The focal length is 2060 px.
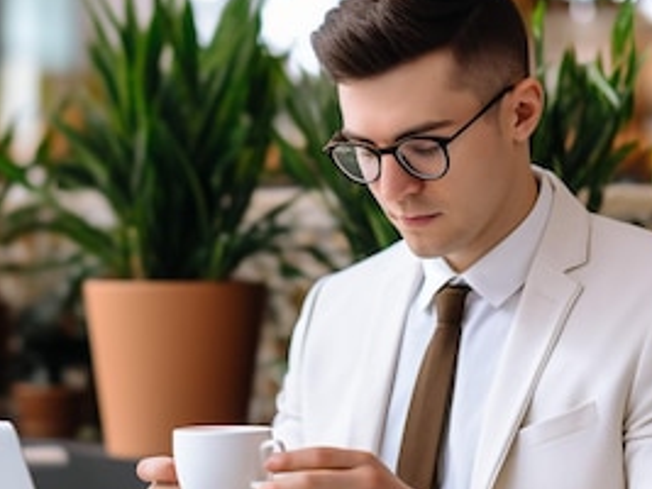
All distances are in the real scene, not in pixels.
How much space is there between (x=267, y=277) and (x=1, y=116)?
20.8 ft

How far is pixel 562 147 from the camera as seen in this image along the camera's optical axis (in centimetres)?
348

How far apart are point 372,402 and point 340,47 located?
0.45 metres

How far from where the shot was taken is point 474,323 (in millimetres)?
2434

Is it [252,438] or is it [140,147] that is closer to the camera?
[252,438]

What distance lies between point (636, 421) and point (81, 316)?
2.87 meters

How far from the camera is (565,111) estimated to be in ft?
11.5

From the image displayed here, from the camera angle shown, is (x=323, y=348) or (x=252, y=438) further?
(x=323, y=348)

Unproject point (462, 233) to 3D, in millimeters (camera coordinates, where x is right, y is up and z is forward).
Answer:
(154, 12, 2332)

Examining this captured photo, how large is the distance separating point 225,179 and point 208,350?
35 centimetres

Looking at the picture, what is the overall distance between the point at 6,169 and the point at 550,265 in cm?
208

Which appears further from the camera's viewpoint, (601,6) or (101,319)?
(601,6)

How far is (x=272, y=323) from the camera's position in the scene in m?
4.66

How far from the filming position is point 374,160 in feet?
7.52

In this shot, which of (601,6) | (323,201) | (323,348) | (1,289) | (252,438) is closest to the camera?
(252,438)

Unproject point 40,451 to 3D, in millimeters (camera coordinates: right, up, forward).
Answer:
(-565, -408, 4044)

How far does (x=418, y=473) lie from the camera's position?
7.71ft

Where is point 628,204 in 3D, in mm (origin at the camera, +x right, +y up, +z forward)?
(557, 74, 3820)

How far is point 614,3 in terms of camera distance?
7944 millimetres

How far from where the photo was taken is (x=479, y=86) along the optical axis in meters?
2.29

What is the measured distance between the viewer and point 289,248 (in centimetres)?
417

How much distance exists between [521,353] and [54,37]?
10.2 meters

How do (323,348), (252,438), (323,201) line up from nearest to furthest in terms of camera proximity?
(252,438), (323,348), (323,201)
